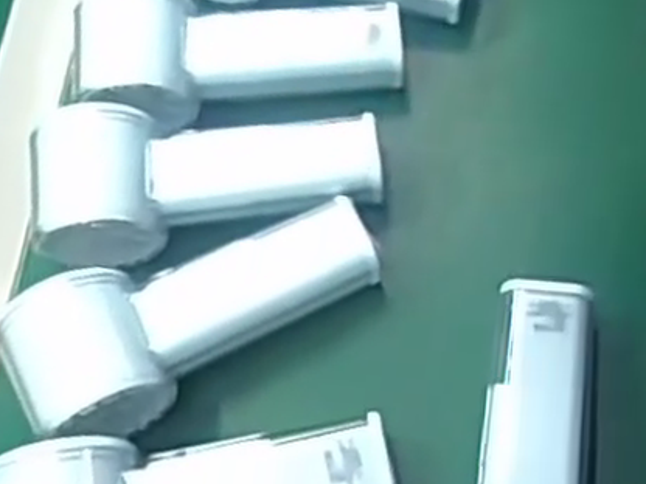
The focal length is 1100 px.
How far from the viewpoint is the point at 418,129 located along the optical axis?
0.540 meters

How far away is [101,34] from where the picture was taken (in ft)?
1.732

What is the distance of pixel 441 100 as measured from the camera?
54.3 cm

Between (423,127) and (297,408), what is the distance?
0.151 m

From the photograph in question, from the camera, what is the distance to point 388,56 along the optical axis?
1.703ft

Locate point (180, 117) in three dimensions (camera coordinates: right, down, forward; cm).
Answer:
(-6.7, -6.0, 53.3)

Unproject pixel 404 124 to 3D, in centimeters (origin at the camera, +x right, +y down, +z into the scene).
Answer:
(4.0, -5.8, 53.8)

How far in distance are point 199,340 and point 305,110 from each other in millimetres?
132

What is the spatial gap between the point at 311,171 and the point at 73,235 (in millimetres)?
104

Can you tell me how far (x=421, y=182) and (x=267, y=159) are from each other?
79 millimetres

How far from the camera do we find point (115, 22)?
0.526 meters

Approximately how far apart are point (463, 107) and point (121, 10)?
0.560ft

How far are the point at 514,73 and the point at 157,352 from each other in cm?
22.7

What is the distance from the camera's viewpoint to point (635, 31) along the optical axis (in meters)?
0.548

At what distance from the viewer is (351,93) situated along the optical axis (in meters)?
0.533

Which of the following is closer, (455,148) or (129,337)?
(129,337)

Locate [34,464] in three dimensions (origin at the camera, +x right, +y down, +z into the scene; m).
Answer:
(-0.105, 0.081, 0.433)

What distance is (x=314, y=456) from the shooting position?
440 millimetres

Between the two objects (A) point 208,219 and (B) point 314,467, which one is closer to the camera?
(B) point 314,467

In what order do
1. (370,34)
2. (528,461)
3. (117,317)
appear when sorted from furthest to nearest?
(370,34) > (117,317) > (528,461)

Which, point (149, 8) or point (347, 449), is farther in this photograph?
point (149, 8)

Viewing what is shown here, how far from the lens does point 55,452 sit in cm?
43.2

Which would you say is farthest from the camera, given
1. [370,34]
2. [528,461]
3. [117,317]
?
[370,34]
